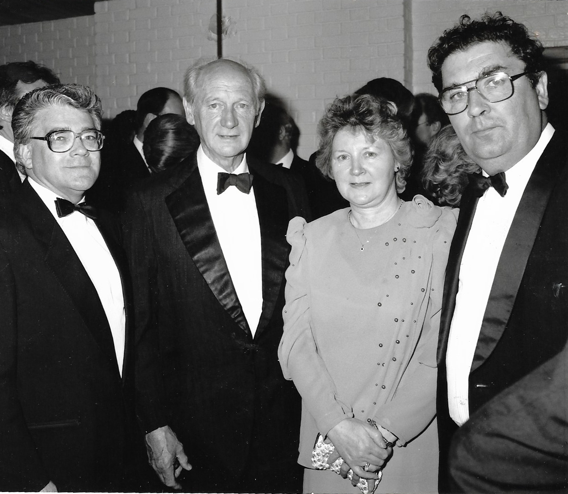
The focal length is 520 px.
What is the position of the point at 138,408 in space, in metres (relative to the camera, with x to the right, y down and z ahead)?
(-0.58, 0.65, 2.09)

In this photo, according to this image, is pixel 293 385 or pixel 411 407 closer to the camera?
pixel 411 407

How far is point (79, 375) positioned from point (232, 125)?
110cm

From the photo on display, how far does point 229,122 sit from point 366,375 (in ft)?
3.67

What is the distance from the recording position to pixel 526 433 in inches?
44.8

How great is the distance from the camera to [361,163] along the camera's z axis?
1.90 m

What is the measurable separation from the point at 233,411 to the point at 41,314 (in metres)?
0.84

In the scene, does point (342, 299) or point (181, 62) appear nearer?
point (342, 299)

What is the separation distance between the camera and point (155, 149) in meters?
2.68

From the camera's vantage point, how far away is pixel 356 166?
1.89 metres

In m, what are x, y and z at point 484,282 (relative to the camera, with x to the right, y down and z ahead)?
(0.62, 0.11, 1.61)

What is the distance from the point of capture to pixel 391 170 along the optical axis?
1.92 m

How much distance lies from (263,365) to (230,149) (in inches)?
34.9

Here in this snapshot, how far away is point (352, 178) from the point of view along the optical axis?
1888 mm

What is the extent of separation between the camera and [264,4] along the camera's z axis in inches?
195

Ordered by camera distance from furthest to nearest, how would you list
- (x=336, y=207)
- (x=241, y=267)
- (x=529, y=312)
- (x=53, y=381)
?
(x=336, y=207)
(x=241, y=267)
(x=53, y=381)
(x=529, y=312)

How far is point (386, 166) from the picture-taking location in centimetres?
190

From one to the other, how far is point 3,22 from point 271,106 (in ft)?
10.7

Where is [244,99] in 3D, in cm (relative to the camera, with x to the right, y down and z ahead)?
(-17, -62, 219)

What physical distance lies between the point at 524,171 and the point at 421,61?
3899 mm

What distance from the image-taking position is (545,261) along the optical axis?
145 centimetres

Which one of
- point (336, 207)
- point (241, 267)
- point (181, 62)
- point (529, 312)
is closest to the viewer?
point (529, 312)

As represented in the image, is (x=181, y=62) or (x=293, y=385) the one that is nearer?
(x=293, y=385)
